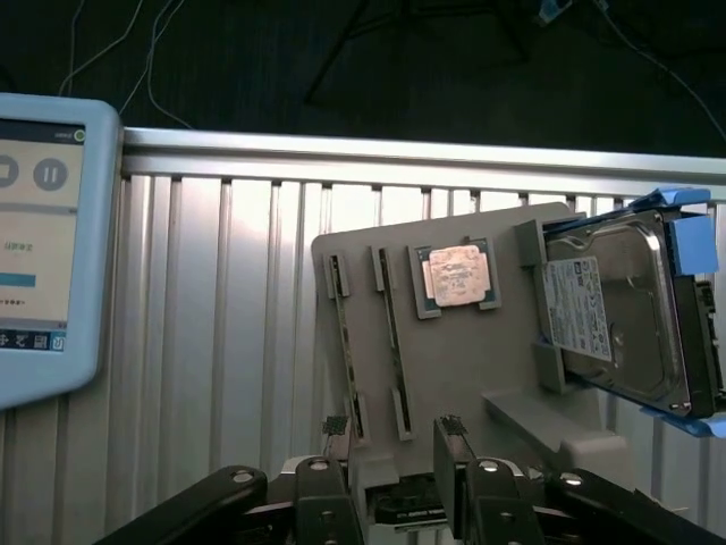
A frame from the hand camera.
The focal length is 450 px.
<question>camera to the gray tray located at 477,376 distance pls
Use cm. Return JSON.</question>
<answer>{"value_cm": 34.9}</answer>
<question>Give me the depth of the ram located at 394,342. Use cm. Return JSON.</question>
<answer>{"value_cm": 33.5}</answer>
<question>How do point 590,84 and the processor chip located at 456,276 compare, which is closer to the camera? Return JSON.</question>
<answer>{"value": "processor chip located at 456,276"}</answer>
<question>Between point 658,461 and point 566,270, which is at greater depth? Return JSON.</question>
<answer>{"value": "point 658,461"}</answer>
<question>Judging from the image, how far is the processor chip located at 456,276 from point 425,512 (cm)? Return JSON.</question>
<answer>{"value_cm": 16.2}</answer>
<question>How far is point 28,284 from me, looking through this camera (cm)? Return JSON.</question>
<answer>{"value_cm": 31.5}</answer>
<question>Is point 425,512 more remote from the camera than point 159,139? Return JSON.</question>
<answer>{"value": false}</answer>
